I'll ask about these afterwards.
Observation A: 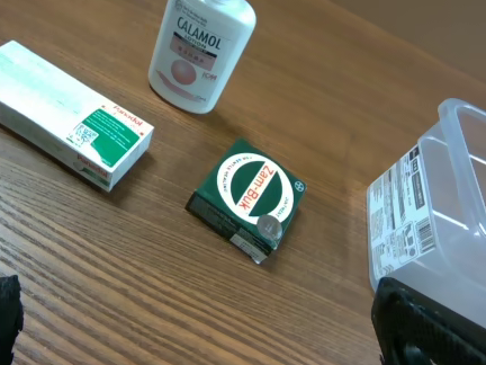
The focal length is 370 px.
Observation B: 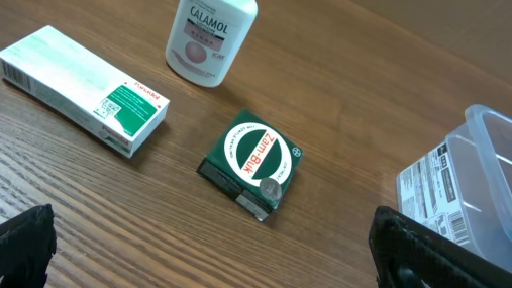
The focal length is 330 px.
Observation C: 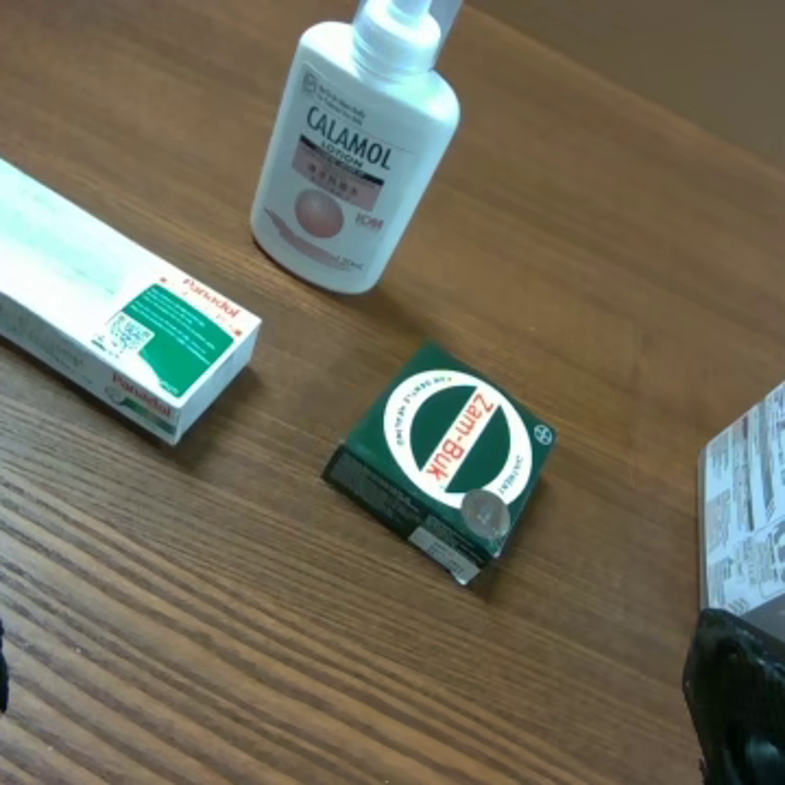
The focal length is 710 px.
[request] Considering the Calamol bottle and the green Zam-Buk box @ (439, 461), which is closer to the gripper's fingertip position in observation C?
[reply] the green Zam-Buk box
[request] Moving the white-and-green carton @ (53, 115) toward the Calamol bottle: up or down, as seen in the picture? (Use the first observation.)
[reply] up
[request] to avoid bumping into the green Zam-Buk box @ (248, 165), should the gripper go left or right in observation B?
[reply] left
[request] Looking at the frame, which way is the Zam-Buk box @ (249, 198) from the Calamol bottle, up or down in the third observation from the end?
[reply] down
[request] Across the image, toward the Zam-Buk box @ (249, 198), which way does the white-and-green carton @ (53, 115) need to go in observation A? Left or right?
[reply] right
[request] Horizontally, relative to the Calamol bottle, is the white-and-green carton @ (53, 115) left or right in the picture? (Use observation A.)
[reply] left
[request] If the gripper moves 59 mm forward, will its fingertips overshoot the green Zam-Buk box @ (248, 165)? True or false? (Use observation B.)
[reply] false
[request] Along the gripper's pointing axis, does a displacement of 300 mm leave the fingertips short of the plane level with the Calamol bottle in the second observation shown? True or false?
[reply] false
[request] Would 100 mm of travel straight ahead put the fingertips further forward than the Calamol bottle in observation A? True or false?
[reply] false
